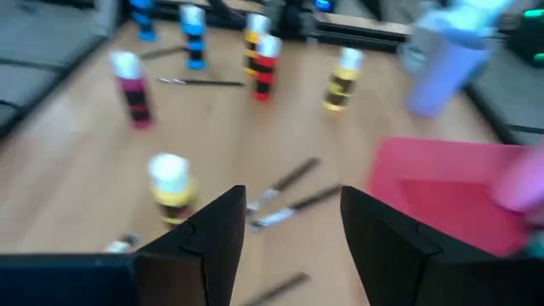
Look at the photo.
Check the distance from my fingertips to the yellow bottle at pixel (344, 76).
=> Approx. 34.6 centimetres
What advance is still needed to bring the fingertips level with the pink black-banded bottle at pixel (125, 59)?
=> Approx. 24.3 centimetres
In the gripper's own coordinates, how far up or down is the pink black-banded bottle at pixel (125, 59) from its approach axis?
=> 4.2 centimetres up
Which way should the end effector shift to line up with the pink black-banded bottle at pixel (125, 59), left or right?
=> Left
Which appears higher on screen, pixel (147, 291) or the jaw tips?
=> The jaw tips
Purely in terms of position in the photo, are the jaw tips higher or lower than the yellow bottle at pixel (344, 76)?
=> Lower
